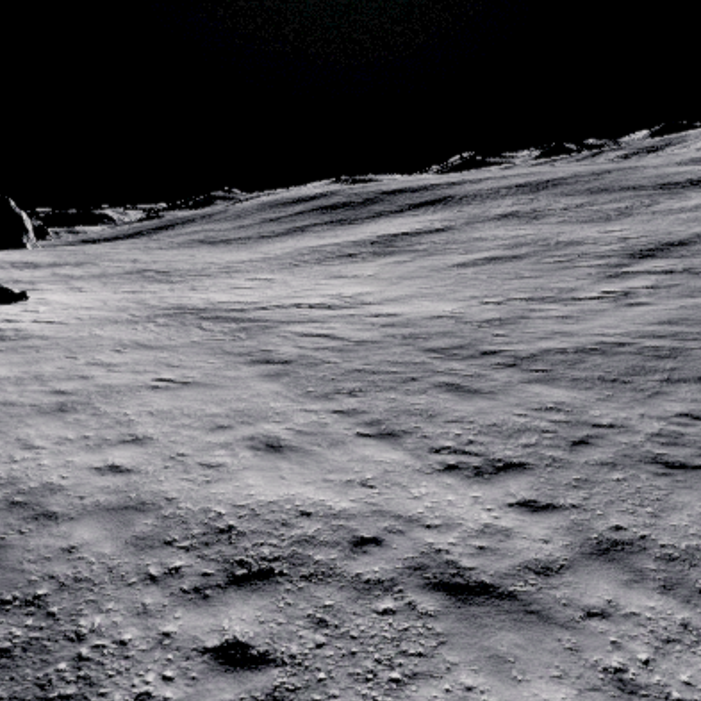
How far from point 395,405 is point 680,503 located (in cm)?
510

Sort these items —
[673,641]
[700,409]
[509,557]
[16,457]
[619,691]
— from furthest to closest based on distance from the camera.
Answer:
[700,409], [16,457], [509,557], [673,641], [619,691]

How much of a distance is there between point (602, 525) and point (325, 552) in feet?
11.2

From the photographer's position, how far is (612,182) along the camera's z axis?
54.5 meters

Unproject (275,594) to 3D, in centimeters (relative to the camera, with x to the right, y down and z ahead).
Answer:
(-77, 253, 577)

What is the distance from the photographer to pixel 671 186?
156ft

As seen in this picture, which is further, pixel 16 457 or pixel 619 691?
pixel 16 457

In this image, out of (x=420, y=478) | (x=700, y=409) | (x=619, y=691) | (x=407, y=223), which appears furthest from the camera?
(x=407, y=223)

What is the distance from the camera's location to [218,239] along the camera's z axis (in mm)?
62852

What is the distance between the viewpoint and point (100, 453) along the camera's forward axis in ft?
28.9

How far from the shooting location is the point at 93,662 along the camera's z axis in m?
5.00

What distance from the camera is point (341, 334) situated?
16.4 metres

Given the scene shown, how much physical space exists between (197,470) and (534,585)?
194 inches

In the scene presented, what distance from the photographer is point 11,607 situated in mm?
5676

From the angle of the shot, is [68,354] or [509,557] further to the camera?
[68,354]

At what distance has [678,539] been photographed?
6345 mm

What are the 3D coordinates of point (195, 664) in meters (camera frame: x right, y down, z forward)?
(-1.37, 2.80, 4.95)

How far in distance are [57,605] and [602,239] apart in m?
29.9

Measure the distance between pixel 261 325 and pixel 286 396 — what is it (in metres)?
7.11

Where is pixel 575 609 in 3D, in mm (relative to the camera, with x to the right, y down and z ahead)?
(2259, 2601, 5430)

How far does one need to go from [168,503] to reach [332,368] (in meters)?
6.28

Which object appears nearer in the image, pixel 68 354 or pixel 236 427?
pixel 236 427

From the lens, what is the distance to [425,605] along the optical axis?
18.3 feet
